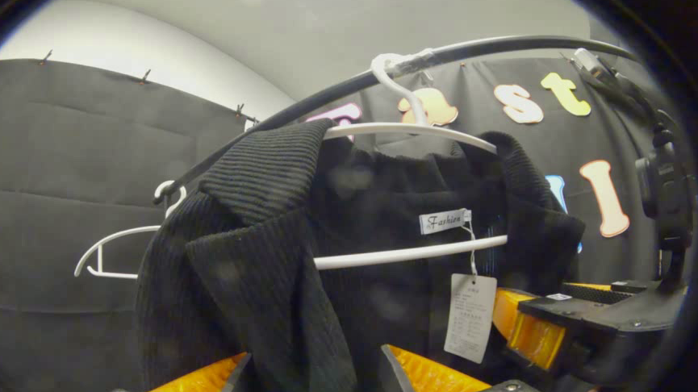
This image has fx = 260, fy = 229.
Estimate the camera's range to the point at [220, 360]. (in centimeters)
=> The z-distance from the camera to the point at [220, 360] is 9.2 centimeters.
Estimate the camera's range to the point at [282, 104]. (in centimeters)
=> The z-distance from the camera to the point at [282, 104] is 246.3 centimeters.
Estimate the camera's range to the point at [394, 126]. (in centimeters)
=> The z-distance from the camera to the point at [394, 126] is 17.8 centimeters.
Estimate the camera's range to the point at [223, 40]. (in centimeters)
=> The z-distance from the camera to the point at [223, 40] is 178.5 centimeters.
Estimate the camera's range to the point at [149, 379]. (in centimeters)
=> The z-distance from the camera to the point at [149, 379] is 6.3 centimeters.
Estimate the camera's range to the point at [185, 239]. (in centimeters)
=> The z-distance from the camera to the point at [185, 239] is 10.1 centimeters.
